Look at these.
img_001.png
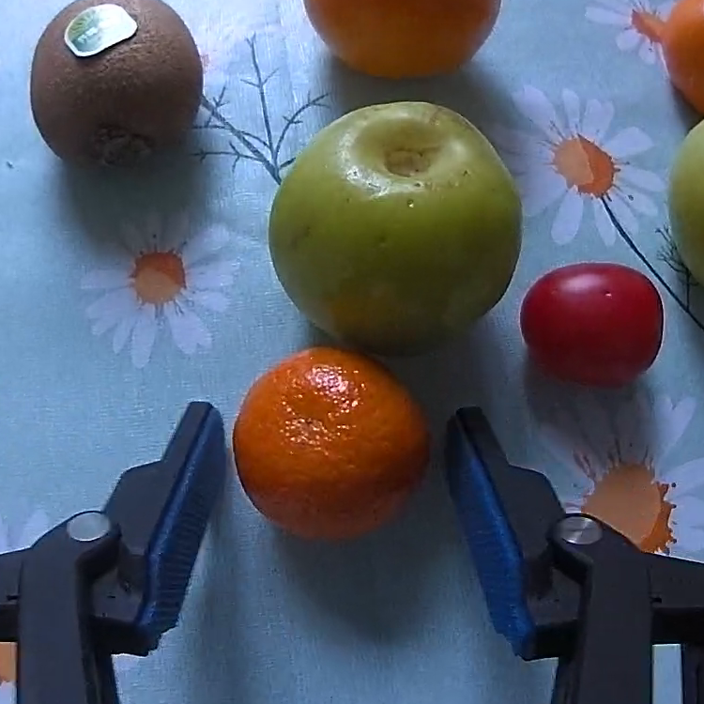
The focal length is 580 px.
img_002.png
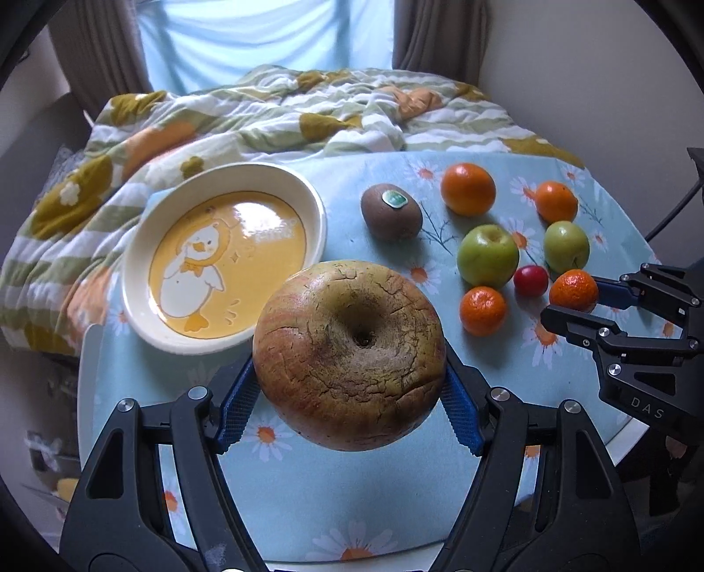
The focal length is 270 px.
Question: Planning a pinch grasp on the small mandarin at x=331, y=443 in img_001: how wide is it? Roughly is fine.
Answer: 0.04 m

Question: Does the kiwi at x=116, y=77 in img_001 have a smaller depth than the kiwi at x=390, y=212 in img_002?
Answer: yes

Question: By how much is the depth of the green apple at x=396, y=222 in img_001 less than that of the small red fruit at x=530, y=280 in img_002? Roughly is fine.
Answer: 0.10 m

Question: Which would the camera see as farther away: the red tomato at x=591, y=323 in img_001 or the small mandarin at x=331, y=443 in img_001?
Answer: the red tomato

